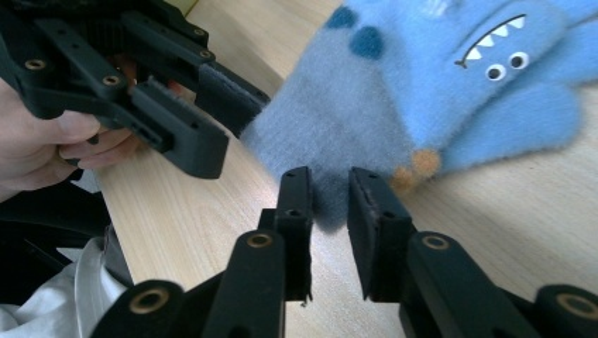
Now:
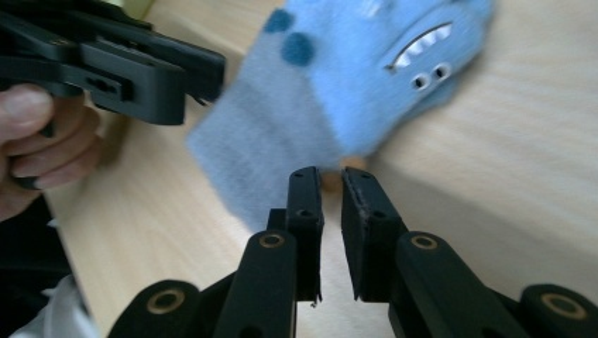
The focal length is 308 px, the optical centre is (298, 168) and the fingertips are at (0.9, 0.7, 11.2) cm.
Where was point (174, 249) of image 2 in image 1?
[228, 228]
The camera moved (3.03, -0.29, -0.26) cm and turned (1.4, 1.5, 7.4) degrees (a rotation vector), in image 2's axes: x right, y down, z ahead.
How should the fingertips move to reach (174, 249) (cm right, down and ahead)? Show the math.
Same point in image 1: (228, 228)
Lens distortion: small
With the camera's turn undone = (228, 228) rotated by (-1.4, -1.5, -7.4) degrees = (228, 245)
Disparity in x = 228 - 174 = 54 px
Pixels from centre = 228 - 298 = -70 px
Depth = (focal length * move right - pixels from centre * move ahead) / disparity = (308 * 3.03 - (-70) * (-0.26)) / 54 = (933.24 - 18.2) / 54 = 915.04 / 54 = 16.9 cm
Right of the camera = (x - centre x) * depth / focal length = (174 - 298) * 16.9 / 308 = -6.8 cm
Down from the camera = (y - centre y) * depth / focal length = (249 - 168) * 16.9 / 308 = 4.4 cm
From the fingertips = (right, down, depth) - fingertips = (-6.8, 4.4, 16.9) - (0.9, 0.7, 11.2) = (-7.7, 3.7, 5.7) cm
Would the fingertips close on that exact spot? no
